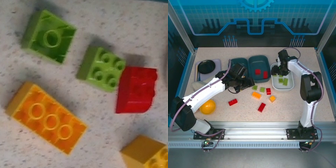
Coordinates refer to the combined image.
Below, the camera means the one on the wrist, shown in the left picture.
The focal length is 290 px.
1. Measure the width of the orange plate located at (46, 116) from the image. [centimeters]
I'd put it at 3.1 cm.
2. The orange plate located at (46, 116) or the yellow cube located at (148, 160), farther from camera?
The yellow cube is further away.
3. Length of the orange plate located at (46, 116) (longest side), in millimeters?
My estimate is 66 mm.
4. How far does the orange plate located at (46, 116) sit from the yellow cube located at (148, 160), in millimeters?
I'd say 111 mm.
